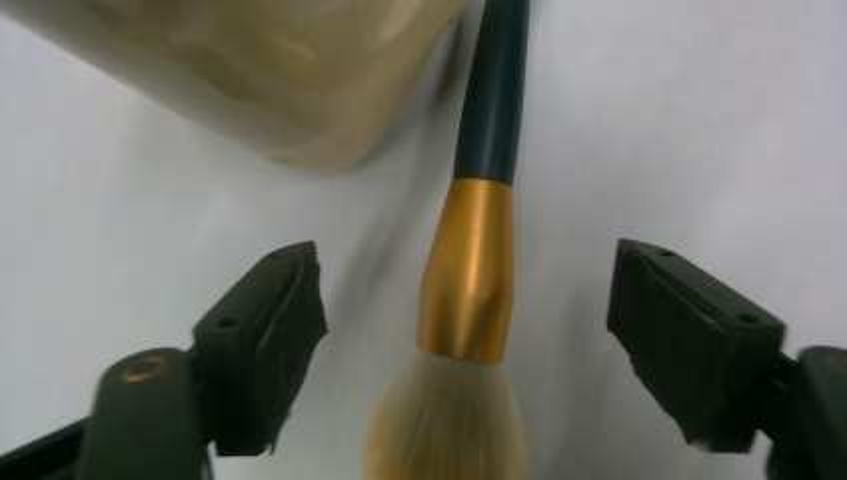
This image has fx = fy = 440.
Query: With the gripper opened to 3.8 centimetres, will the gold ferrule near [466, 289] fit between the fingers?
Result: yes
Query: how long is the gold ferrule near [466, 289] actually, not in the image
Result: about 4.5 centimetres
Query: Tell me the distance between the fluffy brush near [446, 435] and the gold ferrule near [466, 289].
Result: about 3.3 centimetres
